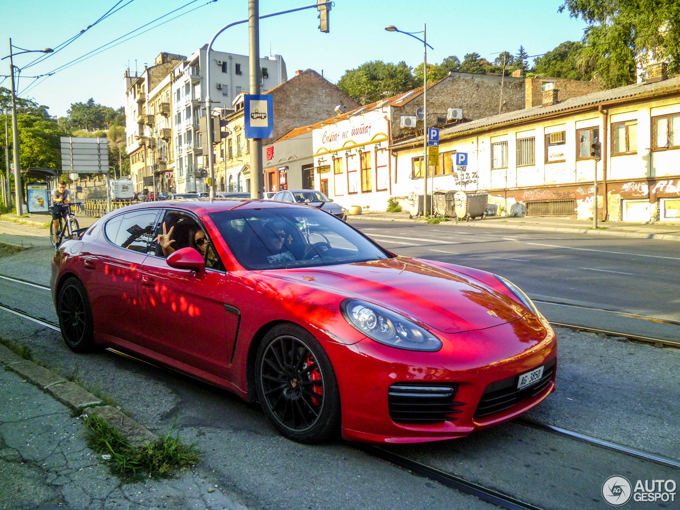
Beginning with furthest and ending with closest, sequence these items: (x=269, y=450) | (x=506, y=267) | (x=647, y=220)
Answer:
(x=647, y=220) > (x=506, y=267) > (x=269, y=450)

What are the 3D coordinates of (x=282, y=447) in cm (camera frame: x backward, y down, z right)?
(-332, 108, -32)

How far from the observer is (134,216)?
505 cm

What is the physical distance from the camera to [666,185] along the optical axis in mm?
21562

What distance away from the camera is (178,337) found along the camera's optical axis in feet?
13.5

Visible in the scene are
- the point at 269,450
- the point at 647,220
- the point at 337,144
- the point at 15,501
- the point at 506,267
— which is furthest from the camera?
the point at 337,144

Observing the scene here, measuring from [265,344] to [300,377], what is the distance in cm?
31

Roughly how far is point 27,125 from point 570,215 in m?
54.7

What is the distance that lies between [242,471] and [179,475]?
1.03 feet

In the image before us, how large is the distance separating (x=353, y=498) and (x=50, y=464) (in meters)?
1.58

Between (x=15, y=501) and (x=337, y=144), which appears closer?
(x=15, y=501)

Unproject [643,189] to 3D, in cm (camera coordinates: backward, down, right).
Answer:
(-2234, -247, 1149)

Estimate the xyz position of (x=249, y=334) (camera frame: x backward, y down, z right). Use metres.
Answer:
(-3.54, 0.48, -0.54)

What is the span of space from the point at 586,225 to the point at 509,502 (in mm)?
20670

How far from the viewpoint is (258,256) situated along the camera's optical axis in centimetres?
398

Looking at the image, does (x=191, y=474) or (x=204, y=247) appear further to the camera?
(x=204, y=247)

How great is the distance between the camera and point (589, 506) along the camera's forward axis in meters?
2.65

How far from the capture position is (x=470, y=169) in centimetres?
3109

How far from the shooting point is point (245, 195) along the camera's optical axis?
81.7 feet

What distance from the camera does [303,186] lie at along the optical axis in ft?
159

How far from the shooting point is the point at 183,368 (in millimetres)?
4086

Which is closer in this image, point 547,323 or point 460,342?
point 460,342

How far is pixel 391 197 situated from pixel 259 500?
34.2 meters
